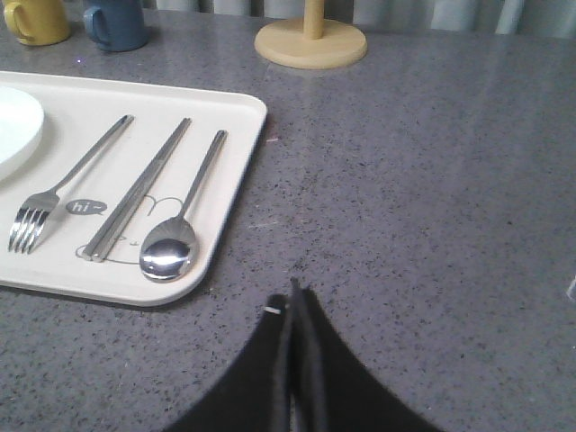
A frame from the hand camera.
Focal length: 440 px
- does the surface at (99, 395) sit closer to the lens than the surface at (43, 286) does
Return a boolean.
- true
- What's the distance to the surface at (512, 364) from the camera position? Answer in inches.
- about 9.9 inches
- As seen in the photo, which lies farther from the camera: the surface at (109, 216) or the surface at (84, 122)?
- the surface at (84, 122)
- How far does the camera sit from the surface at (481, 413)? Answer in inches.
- about 9.1 inches
